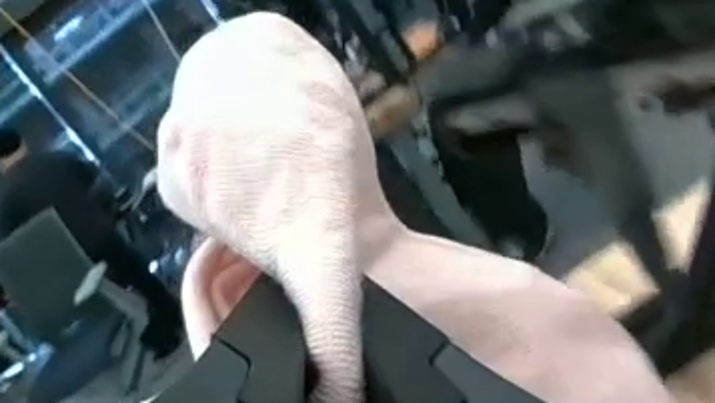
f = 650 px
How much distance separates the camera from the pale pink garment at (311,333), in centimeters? Around 7.9 cm.
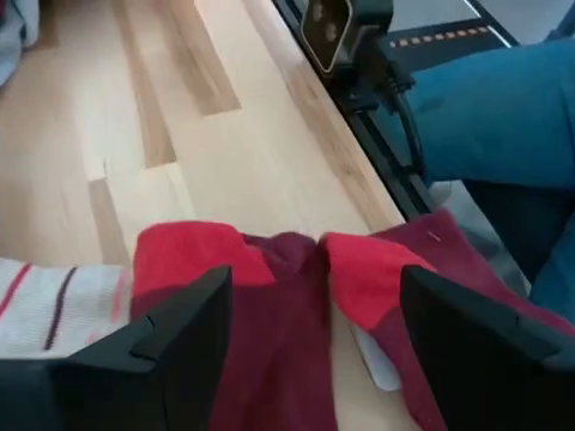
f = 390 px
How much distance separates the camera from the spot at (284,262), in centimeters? Around 14.5 cm.
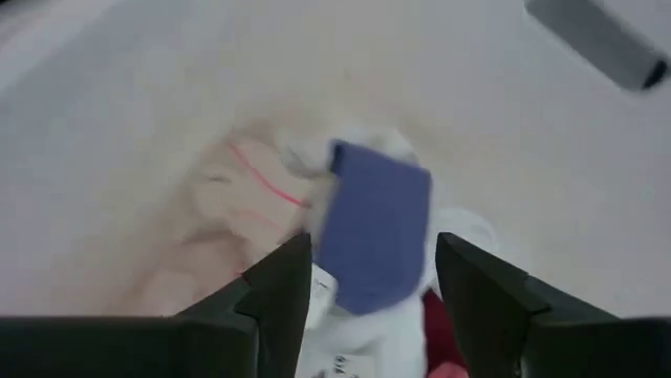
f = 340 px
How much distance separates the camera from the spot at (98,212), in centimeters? Around 29.9 cm.
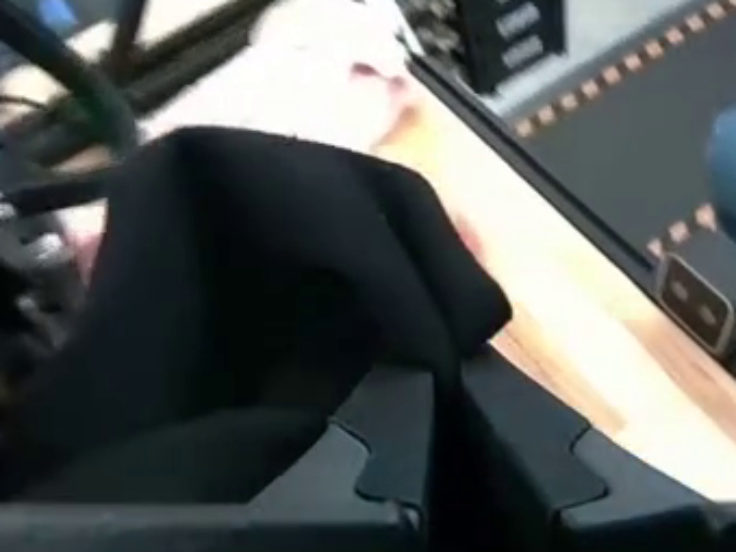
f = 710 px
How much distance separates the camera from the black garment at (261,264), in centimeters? Around 11.5 cm.
